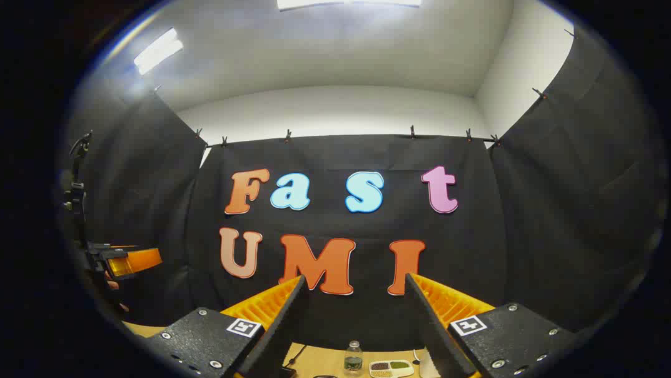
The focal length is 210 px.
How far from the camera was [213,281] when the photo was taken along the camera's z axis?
0.802 metres

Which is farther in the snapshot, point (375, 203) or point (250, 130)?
point (250, 130)

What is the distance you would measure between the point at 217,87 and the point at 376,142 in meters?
2.684

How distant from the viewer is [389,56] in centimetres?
193.8

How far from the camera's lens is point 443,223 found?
0.803m

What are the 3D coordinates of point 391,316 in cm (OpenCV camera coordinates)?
(22.9, 64.3, 69.6)

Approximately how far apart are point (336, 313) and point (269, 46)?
2.821 m

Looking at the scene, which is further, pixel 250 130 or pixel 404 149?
pixel 250 130

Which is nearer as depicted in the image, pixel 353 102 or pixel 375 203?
pixel 375 203

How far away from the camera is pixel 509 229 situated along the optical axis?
689mm

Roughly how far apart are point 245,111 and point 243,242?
85.00 inches

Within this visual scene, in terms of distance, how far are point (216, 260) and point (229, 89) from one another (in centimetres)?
268.3

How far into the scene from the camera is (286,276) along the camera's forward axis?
2.647 ft

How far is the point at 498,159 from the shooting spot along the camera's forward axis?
866 millimetres

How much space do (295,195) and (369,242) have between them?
1.403 ft

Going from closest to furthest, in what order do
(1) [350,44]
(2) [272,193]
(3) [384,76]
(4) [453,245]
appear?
1. (4) [453,245]
2. (2) [272,193]
3. (1) [350,44]
4. (3) [384,76]

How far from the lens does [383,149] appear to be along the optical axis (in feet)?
3.370

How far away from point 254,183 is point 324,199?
15.36 inches

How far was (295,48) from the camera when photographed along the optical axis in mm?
1795

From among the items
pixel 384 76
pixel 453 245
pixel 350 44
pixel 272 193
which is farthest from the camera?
pixel 384 76

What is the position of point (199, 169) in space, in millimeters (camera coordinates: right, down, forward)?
(-821, -127, 1000)

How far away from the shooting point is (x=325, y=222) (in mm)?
890

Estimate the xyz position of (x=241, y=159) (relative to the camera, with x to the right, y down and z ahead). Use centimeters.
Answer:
(-55.8, -19.1, 107.6)
